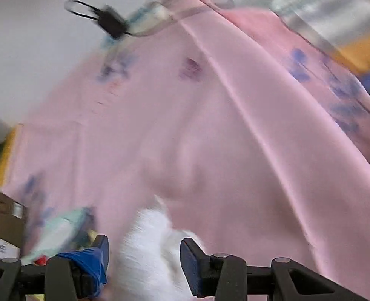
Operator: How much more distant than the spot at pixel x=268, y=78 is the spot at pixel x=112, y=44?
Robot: approximately 0.256 m
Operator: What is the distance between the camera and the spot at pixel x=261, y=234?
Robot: approximately 0.202 m
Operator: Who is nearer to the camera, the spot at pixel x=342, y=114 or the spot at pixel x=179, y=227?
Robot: the spot at pixel x=179, y=227
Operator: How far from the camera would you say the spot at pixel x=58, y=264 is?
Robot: approximately 0.079 m
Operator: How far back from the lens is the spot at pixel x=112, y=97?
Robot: approximately 0.466 m
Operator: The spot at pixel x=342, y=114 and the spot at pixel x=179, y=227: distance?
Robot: approximately 0.246 m
